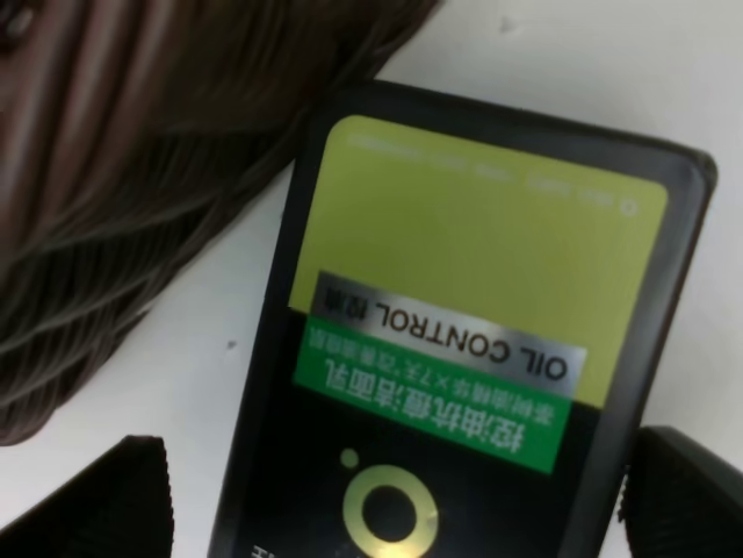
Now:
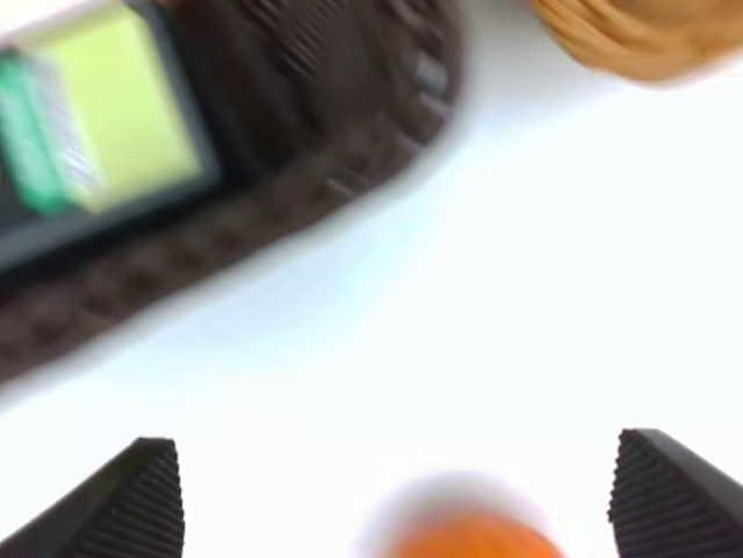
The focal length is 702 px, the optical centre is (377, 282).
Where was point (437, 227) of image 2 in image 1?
out of view
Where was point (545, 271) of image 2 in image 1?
out of view
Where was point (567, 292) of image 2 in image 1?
out of view
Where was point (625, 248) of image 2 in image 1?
out of view
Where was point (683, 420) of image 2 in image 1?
out of view
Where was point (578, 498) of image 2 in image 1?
out of view
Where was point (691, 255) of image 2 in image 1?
out of view
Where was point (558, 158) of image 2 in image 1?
out of view
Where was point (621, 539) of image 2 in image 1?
on the gripper
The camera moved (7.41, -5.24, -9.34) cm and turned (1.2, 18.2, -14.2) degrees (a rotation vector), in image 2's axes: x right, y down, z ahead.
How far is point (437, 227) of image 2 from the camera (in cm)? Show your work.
In image 1: out of view, so can't triangulate
Depth ≈ 23.1 cm
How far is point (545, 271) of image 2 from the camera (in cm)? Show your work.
In image 1: out of view, so can't triangulate
Depth ≈ 23.2 cm
